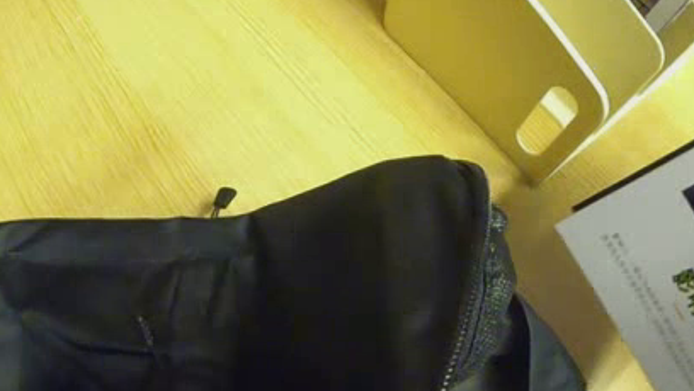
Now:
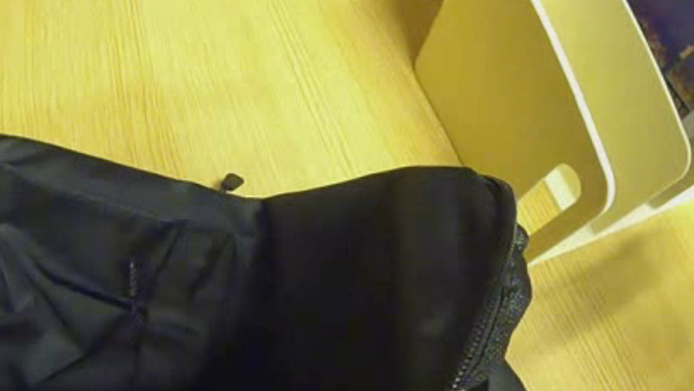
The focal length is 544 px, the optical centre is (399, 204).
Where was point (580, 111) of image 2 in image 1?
[554, 32]
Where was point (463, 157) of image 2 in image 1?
[458, 99]
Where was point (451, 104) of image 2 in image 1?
[430, 52]
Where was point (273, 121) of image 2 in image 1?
[275, 117]
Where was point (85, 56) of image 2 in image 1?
[75, 108]
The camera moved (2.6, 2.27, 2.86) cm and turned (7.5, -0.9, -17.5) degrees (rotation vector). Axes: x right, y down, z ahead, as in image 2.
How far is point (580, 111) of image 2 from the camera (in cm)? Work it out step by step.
Match in image 1: (554, 32)
Lens distortion: too large to triangulate
Estimated depth ≈ 28.9 cm
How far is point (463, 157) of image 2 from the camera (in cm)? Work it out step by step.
Match in image 1: (458, 99)
Lens distortion: too large to triangulate
Estimated depth ≈ 42.3 cm
